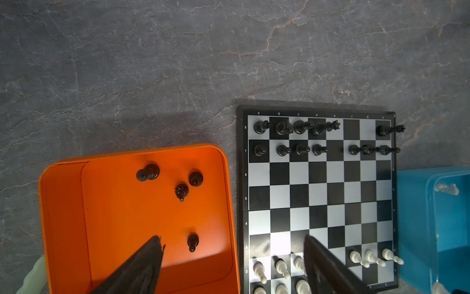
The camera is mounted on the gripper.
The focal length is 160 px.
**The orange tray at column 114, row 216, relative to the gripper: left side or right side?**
Left

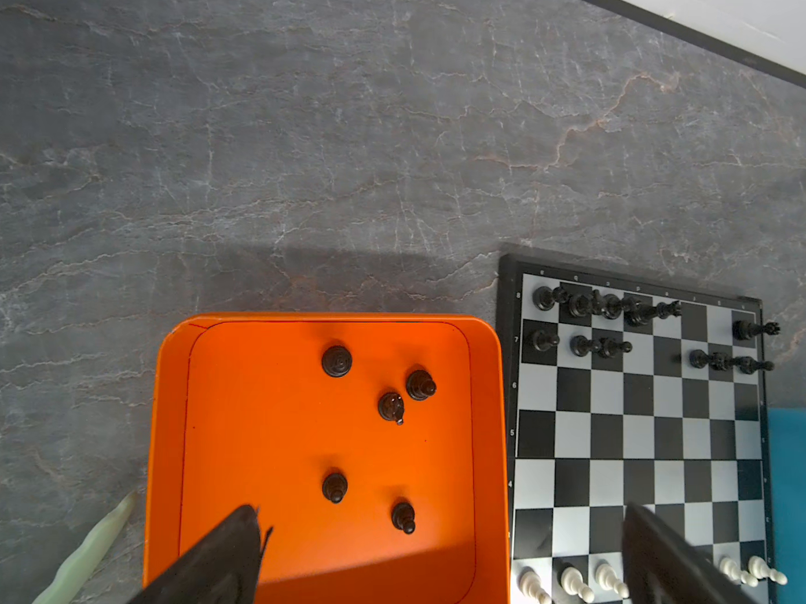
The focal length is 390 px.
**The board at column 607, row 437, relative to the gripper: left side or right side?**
Right

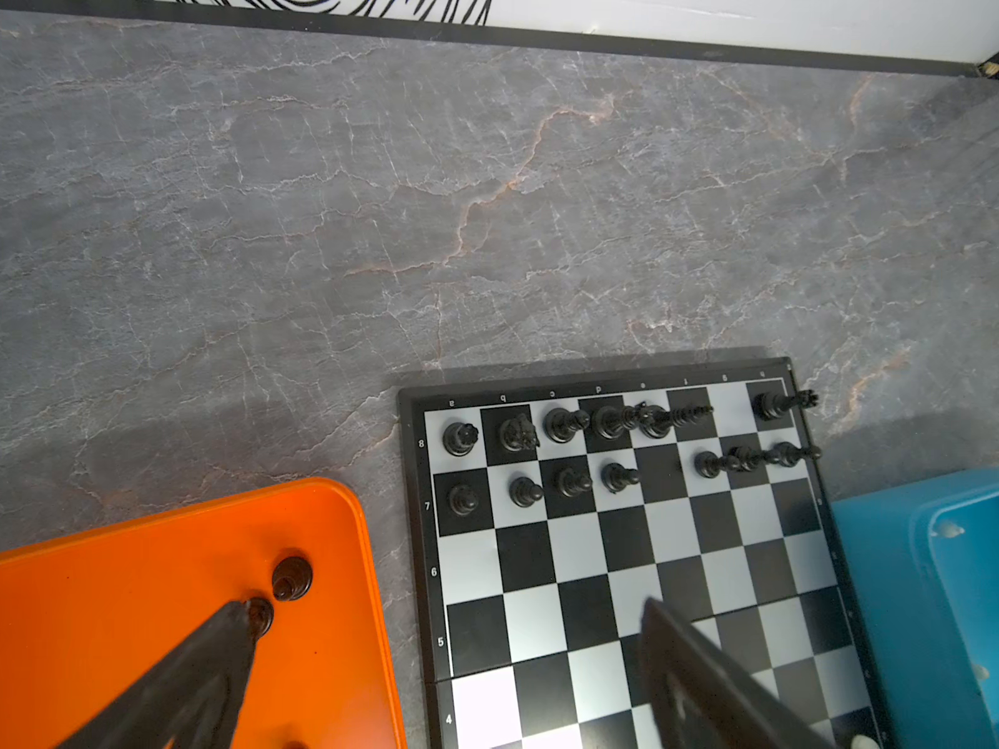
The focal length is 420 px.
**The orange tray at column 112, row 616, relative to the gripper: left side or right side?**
Left

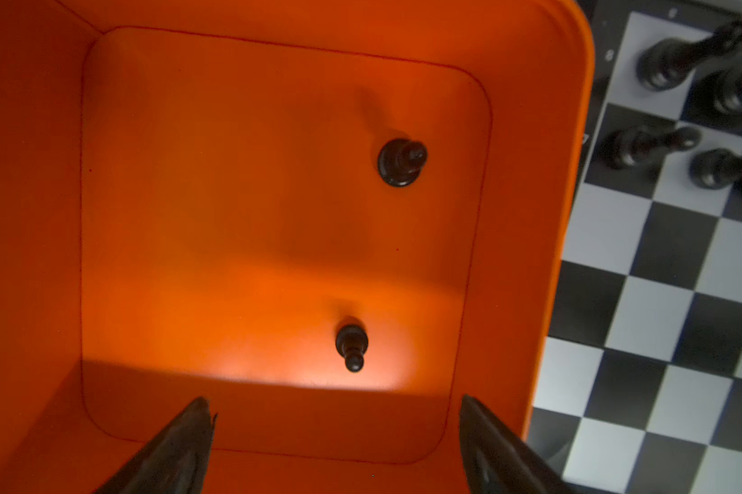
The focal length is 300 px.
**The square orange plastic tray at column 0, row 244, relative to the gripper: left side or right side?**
Left

